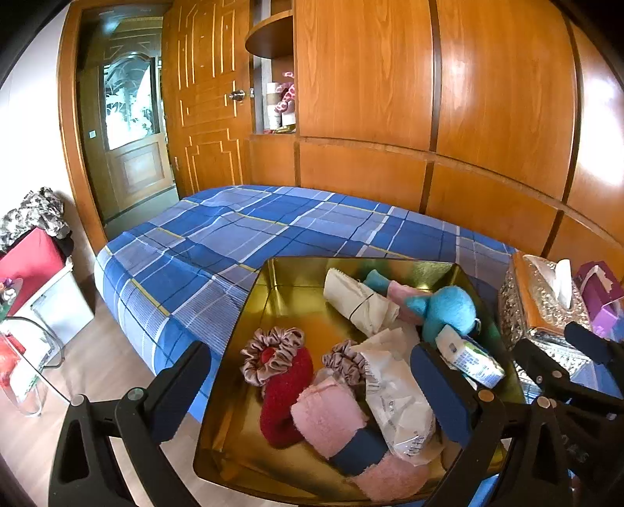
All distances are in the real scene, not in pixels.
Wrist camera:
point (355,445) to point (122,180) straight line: 361.3 cm
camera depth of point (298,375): 19.2 cm
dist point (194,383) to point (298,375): 12.3 cm
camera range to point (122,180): 230.6 cm
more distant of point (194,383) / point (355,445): point (355,445)
